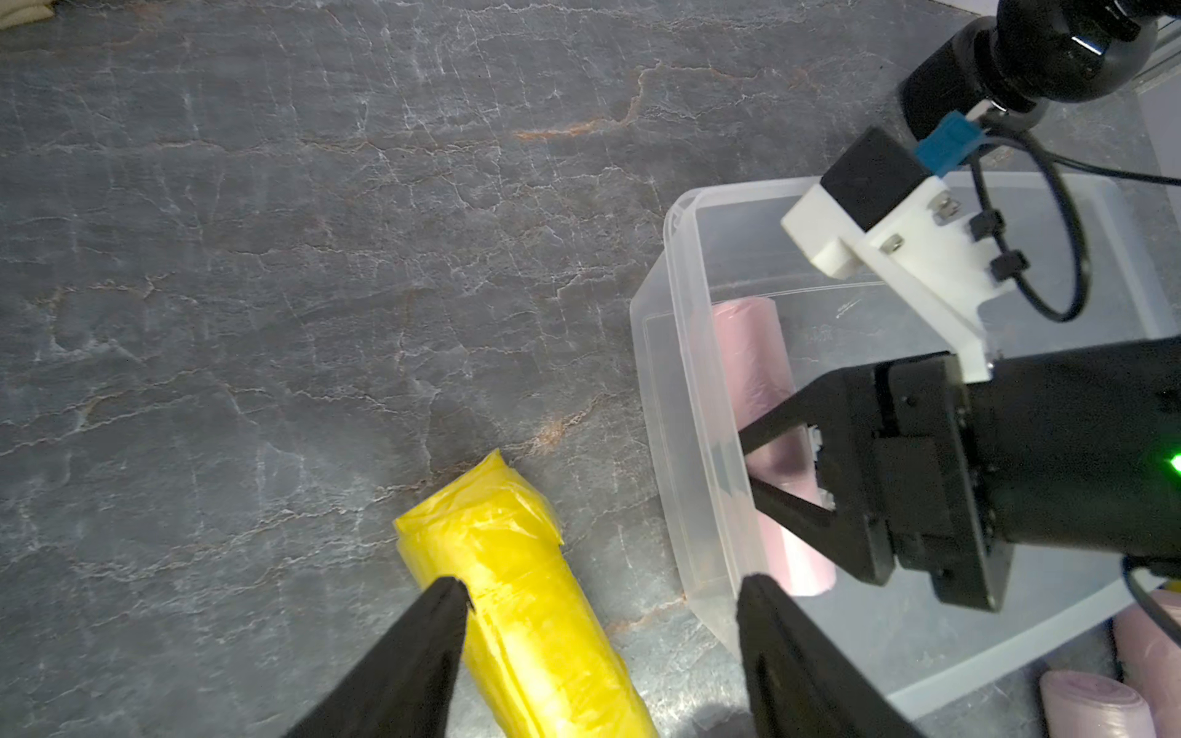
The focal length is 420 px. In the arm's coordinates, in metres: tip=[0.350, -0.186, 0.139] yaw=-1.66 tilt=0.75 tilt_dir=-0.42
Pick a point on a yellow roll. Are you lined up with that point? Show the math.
Yellow roll: at (531, 607)
Going straight down, the gripper lands at: (537, 540)
Gap right in the image ≈ -0.002 m
Gap up in the image ≈ -0.022 m
Image right, in the arm's axes = (cos(yaw), sin(yaw)) = (cos(-1.66), sin(-1.66)) = (-0.089, -0.996)
Image up, in the arm's axes = (-sin(yaw), cos(yaw)) = (0.996, -0.089)
Move = gap right · image right + gap up · image up = -0.002 · (-0.089, -0.996) + (-0.022) · (0.996, -0.089) = (-0.022, 0.004) m
Goal = tip + move = (0.350, -0.186) + (-0.022, 0.004) = (0.328, -0.182) m
Length of the move = √((-0.022)² + 0.004²) = 0.022 m
Lined up (within 0.02 m)? 0.022 ≥ 0.02, so no
